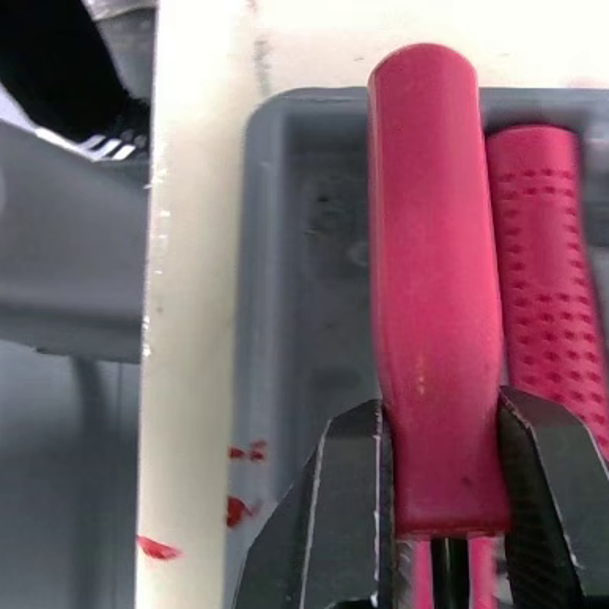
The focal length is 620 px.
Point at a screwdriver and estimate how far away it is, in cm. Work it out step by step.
Location: (435, 291)
Edge pixels: (384, 404), (495, 395)
Apparent size = √((495 − 384)² + (404 − 395)²) = 111 px
Actual size ≈ 1.6 cm
Distance = focal length × actual size / apparent size = 620 × 1.6 / 111 = 8.9 cm
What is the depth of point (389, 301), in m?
0.094
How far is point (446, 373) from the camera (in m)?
0.088
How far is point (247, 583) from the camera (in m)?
0.061
